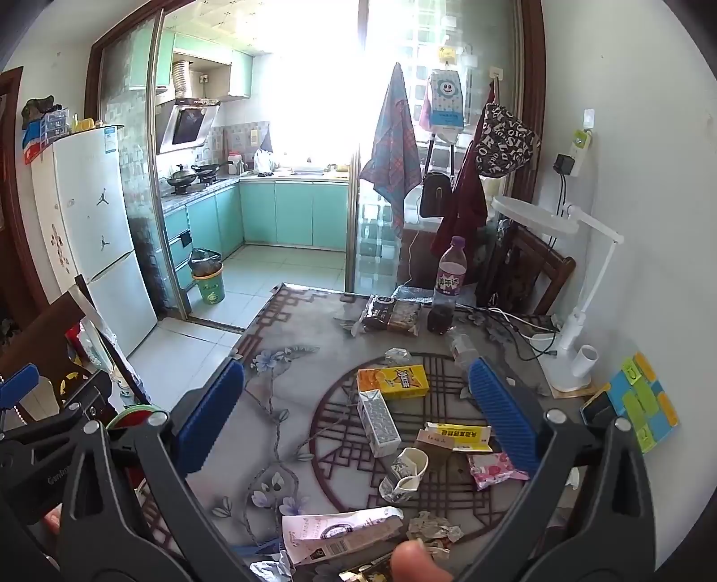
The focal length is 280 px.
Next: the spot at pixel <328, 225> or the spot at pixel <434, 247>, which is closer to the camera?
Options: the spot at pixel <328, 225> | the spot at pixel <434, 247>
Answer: the spot at pixel <434, 247>
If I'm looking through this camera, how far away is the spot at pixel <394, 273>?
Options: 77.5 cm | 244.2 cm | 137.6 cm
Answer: 137.6 cm
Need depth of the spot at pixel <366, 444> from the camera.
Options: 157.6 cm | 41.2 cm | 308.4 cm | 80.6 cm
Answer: 41.2 cm
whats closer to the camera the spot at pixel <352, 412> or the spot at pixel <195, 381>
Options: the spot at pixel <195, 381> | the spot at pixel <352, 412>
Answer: the spot at pixel <352, 412>
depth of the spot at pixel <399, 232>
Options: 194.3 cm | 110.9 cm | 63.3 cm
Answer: 110.9 cm
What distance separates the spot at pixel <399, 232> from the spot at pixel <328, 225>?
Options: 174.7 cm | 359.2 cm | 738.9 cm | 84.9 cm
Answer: 174.7 cm
